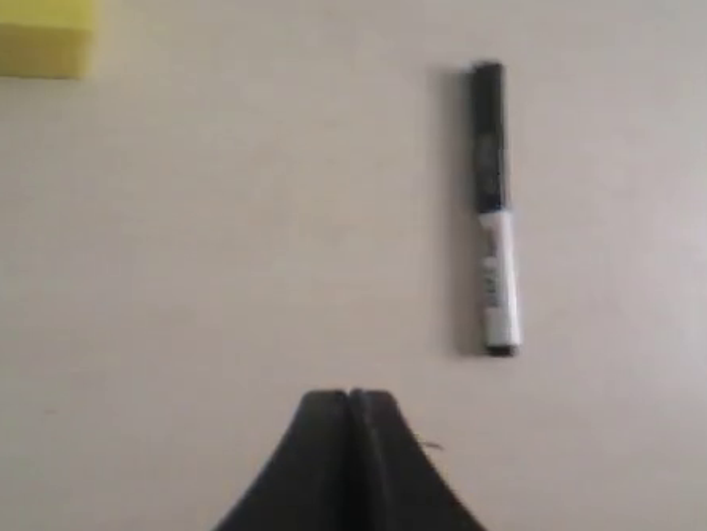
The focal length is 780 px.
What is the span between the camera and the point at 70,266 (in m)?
0.31

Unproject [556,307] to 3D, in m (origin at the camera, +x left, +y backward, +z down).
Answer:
(-0.100, -0.385, 0.021)

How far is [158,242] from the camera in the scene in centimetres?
32.3

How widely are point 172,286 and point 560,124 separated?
0.21m

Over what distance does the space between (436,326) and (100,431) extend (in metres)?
0.15

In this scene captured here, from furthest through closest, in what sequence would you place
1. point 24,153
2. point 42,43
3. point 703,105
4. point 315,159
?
1. point 703,105
2. point 315,159
3. point 24,153
4. point 42,43

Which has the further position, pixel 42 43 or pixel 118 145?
pixel 118 145

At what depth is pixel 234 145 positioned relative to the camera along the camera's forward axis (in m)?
0.34

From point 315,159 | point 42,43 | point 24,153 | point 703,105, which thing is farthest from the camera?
point 703,105

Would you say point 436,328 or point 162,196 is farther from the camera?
point 436,328

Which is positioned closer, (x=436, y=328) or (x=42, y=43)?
(x=42, y=43)

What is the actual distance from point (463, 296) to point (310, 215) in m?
0.08

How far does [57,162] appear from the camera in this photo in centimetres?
31.3

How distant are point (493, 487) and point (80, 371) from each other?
0.626 feet

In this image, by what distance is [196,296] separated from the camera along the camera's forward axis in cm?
32.7

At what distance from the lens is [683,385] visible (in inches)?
16.01

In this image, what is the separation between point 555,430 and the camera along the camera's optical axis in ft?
1.25

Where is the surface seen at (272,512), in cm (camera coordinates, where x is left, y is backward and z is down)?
(0.8, -8.2, 2.6)

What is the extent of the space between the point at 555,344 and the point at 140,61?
0.23 m

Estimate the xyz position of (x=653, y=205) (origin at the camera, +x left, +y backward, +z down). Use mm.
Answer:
(-156, -410, -31)

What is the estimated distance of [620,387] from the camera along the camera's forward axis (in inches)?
15.50

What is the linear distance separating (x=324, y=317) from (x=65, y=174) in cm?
12.3

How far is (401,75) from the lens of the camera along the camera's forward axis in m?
0.37
